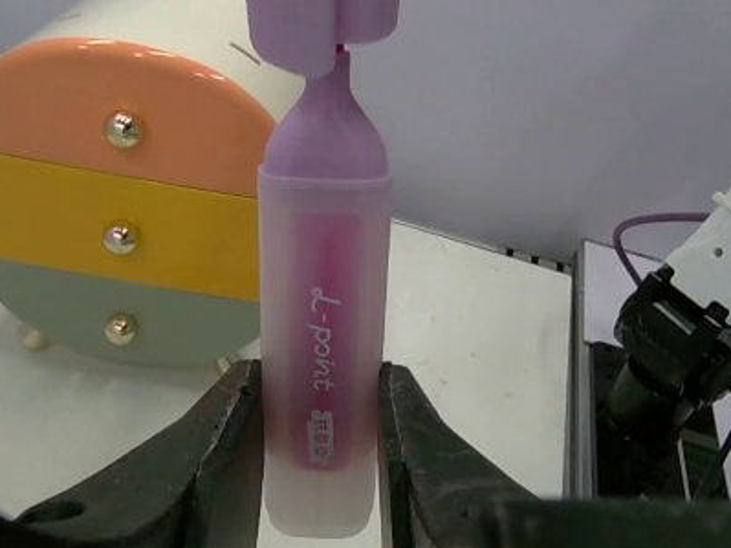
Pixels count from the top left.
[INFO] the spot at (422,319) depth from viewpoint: 67 cm
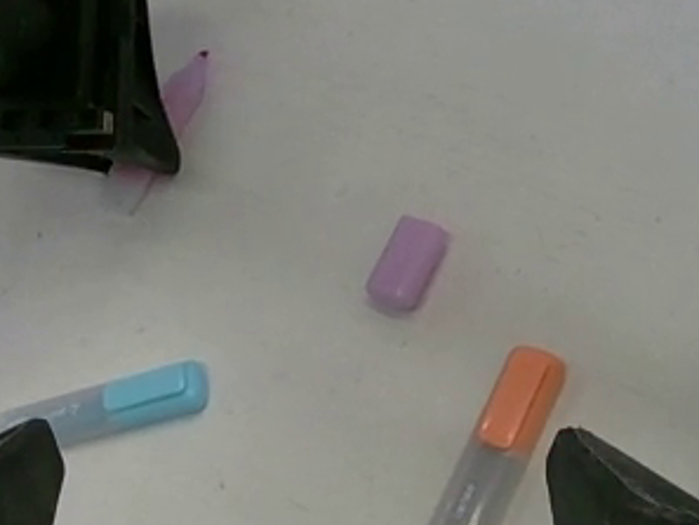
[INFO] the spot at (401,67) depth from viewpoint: 48 cm
